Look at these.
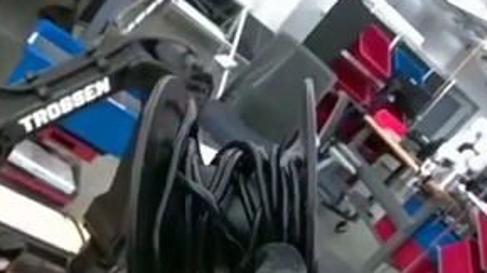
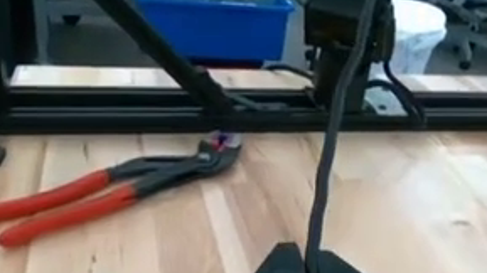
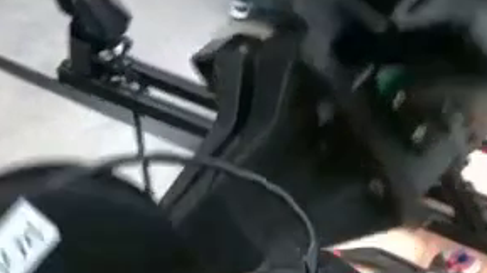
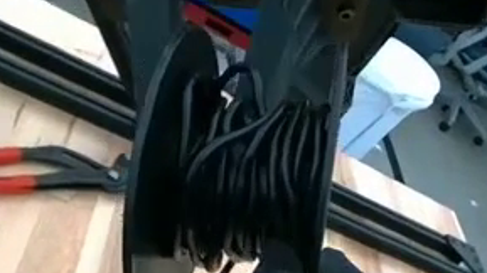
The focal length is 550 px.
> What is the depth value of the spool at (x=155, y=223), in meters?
0.12
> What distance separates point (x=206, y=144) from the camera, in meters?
0.13
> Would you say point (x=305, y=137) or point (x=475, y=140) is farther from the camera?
point (x=475, y=140)
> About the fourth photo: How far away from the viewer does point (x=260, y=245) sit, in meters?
0.12
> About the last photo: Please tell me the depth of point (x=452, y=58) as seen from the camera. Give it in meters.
3.47
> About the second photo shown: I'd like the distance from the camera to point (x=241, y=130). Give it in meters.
0.56
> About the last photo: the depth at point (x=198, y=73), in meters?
0.14
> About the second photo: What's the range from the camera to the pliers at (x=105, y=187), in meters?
0.45
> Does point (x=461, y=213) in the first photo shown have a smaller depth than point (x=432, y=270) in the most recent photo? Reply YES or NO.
NO.
